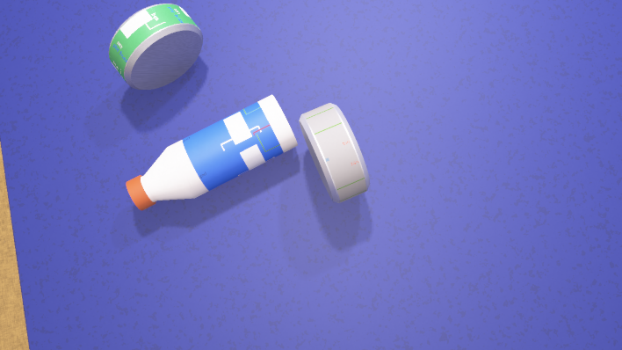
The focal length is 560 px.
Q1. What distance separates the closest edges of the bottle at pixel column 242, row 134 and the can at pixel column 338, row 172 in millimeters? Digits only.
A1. 8

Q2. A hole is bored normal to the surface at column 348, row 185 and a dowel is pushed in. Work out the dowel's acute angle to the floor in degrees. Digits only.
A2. 31

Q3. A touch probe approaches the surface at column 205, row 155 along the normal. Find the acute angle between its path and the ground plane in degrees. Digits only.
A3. 80

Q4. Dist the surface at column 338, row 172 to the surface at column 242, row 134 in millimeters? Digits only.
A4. 97

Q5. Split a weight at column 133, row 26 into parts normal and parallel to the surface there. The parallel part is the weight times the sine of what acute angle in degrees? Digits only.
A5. 9

